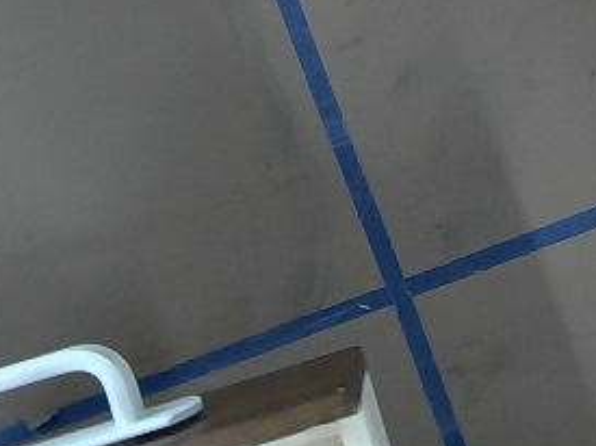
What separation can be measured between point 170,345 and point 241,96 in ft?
0.412

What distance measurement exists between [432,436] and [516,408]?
0.044 meters

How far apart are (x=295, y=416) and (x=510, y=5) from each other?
23.6 centimetres

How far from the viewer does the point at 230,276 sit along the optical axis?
0.493 meters

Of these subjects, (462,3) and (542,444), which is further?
(542,444)

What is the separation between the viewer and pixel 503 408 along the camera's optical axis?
496 millimetres

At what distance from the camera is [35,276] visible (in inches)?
19.67

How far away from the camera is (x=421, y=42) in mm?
466

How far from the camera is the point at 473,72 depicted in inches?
18.38

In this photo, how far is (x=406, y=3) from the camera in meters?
0.463

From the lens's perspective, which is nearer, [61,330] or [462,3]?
[462,3]

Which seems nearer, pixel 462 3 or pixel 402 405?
pixel 462 3

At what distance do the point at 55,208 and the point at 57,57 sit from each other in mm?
72

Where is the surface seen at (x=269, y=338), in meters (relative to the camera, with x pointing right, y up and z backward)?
(-0.013, -0.056, -0.498)

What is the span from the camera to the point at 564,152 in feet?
1.546

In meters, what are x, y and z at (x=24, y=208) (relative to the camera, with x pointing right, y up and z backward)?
(-0.128, 0.008, -0.493)

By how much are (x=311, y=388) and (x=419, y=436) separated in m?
0.178

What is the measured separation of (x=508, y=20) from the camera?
0.461m

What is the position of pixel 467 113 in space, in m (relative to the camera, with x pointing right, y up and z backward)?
(0.080, 0.052, -0.471)

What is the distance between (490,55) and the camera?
1.525 feet
